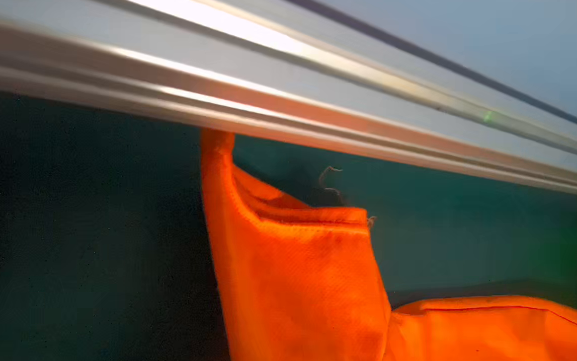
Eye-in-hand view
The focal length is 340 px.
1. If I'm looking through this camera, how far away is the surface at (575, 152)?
0.259 m.
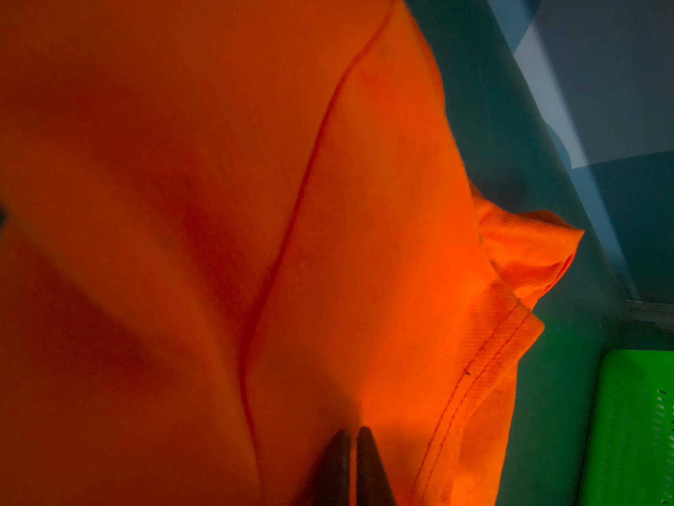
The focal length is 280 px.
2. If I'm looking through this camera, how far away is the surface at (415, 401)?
0.113 m.
